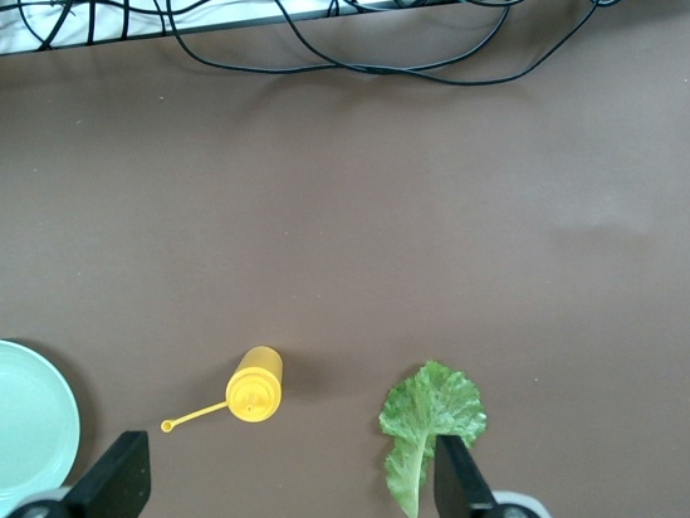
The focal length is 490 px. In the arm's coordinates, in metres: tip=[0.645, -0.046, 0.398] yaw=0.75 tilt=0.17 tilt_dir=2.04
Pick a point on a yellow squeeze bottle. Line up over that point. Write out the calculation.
Yellow squeeze bottle: at (254, 386)
Spot straight below the gripper: (300, 338)
Gap right in the image ≈ -0.039 m
Gap up in the image ≈ -0.026 m
Image right, in the arm's axes = (cos(yaw), sin(yaw)) = (cos(0.75), sin(0.75)) = (0.732, 0.682)
Image up, in the arm's axes = (-sin(yaw), cos(yaw)) = (-0.682, 0.732)
Move = gap right × image right + gap up × image up = -0.039 × (0.732, 0.682) + (-0.026) × (-0.682, 0.732) = (-0.011, -0.046) m
Goal = tip + move = (0.645, -0.046) + (-0.011, -0.046) = (0.634, -0.092) m
Distance to move = √((-0.011)² + (-0.046)²) = 0.047 m
Already lined up (within 0.02 m)? 0.047 ≥ 0.02, so no
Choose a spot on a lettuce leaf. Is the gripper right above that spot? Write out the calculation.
Lettuce leaf: at (435, 401)
Spot straight below the gripper: (300, 338)
Gap right in the image ≈ 0.153 m
Gap up in the image ≈ -0.075 m
Image right, in the arm's axes = (cos(yaw), sin(yaw)) = (cos(0.75), sin(0.75)) = (0.732, 0.682)
Image up, in the arm's axes = (-sin(yaw), cos(yaw)) = (-0.682, 0.732)
Move = gap right × image right + gap up × image up = 0.153 × (0.732, 0.682) + (-0.075) × (-0.682, 0.732) = (0.163, 0.049) m
Goal = tip + move = (0.645, -0.046) + (0.163, 0.049) = (0.808, 0.003) m
Distance to move = √(0.163² + 0.049²) = 0.170 m
Lined up (within 0.02 m)? 0.170 ≥ 0.02, so no
